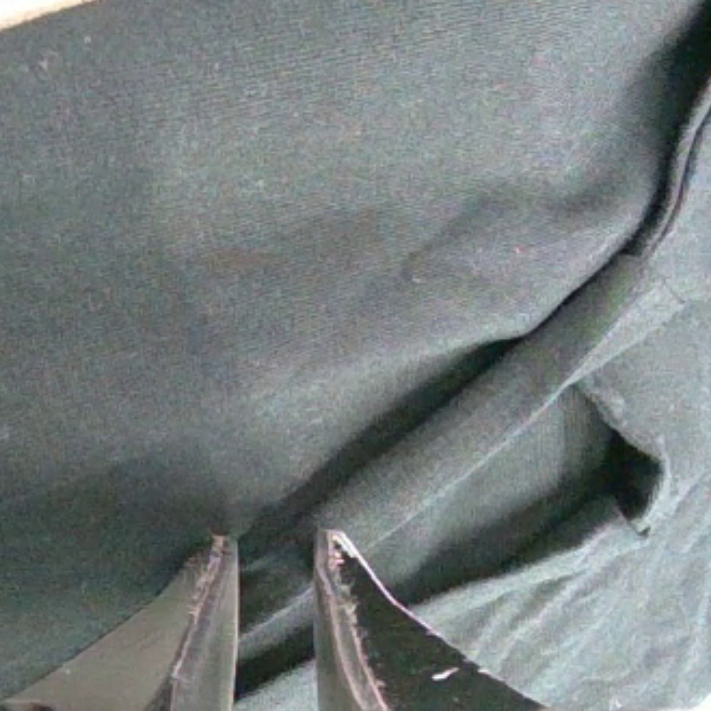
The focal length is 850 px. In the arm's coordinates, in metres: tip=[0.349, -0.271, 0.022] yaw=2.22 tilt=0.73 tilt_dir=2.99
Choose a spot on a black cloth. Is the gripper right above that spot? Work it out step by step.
Black cloth: pixel (502, 253)
Where the gripper would land: (255, 540)
Error right in the image ≈ 0.040 m
Error up in the image ≈ 0.050 m
Image right, in the arm's axes = (cos(yaw), sin(yaw)) = (cos(2.22), sin(2.22)) = (-0.605, 0.797)
Image up, in the arm's axes = (-sin(yaw), cos(yaw)) = (-0.797, -0.605)
Move = error right · image right + error up · image up = 0.040 · (-0.605, 0.797) + 0.050 · (-0.797, -0.605) = (-0.064, 0.002) m
New position = tip + move = (0.349, -0.271) + (-0.064, 0.002) = (0.285, -0.269) m
Length of the move = √((-0.064)² + 0.002²) = 0.064 m
Lined up (within 0.02 m)? 0.064 ≥ 0.02, so no
